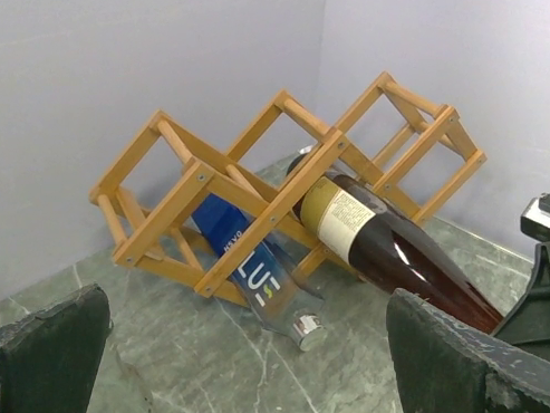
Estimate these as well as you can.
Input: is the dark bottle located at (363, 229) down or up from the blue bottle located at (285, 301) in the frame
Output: Up.
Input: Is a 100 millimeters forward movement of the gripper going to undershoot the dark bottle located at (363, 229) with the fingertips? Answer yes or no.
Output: Yes.
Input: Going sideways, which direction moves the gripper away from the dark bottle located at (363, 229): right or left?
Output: Left.
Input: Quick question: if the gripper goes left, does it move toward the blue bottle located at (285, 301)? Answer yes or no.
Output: No.
